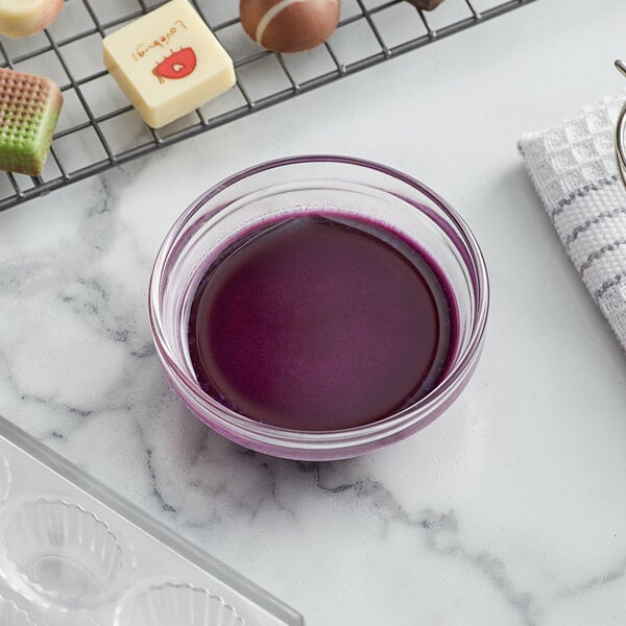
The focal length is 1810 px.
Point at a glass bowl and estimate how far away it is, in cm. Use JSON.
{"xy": [315, 199], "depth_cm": 42.4}
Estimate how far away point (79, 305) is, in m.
0.427
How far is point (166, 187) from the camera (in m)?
0.442
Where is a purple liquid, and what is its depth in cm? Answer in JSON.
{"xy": [320, 323], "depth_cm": 40.3}
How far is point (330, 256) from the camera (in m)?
0.411
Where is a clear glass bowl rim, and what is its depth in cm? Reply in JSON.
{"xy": [352, 433], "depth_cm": 38.1}
